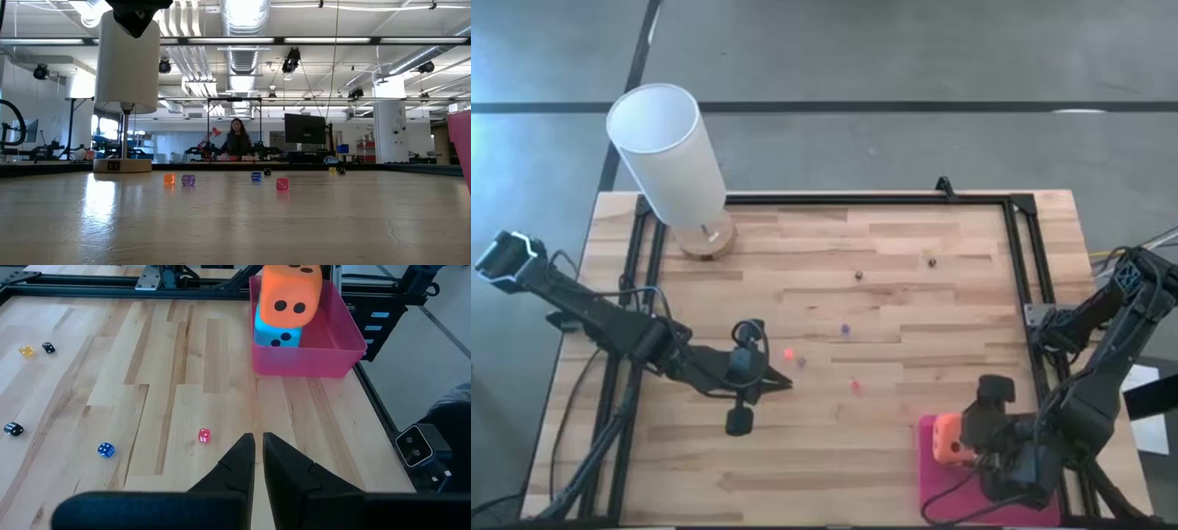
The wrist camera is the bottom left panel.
Q1. How much left-right adjustment before the fingers are lined up with the teal die at (278, 336)?
A: 58 mm right
B: 58 mm left
A1. A

Q2. Are my fingertips within 600 mm of the pink tray at (345, 338)?
A: Yes
B: No
A2. A

Q3. Along the gripper's pointing direction, how far is the fingertip plane from the teal die at (278, 336)?
A: 714 mm
B: 476 mm
C: 211 mm
D: 317 mm
A3. D

Q4. Looking at the wrist feed, should the fingers be moved up or down to point at the teal die at (278, 336)?
A: down
B: up
A4. B

